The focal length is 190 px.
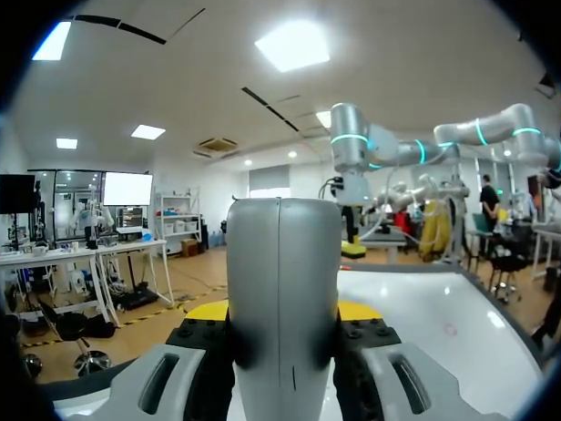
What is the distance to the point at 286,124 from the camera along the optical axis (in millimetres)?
3352

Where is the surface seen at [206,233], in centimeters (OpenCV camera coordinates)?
(-202.4, 61.7, 496.5)

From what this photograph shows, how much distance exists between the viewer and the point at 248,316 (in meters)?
0.070

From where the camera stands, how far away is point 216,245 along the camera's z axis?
17.408 feet

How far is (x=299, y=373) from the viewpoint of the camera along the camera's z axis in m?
0.063

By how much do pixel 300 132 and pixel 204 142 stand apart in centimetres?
208.9

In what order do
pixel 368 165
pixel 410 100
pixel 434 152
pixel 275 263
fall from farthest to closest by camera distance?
pixel 410 100
pixel 434 152
pixel 368 165
pixel 275 263

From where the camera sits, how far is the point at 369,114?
279.3cm

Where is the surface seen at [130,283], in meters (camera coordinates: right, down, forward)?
(-2.327, 1.088, 2.148)

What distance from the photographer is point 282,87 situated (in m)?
2.231

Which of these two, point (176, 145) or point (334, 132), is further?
point (176, 145)

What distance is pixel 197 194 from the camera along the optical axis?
4892 mm

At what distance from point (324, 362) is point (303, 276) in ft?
0.158

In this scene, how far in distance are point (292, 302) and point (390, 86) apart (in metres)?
2.929

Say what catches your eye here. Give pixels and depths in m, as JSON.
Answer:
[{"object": "probe", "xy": [282, 285], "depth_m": 0.069}]

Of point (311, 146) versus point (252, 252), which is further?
point (311, 146)

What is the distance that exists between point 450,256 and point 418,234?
224.7 cm

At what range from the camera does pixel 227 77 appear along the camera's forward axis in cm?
188.7
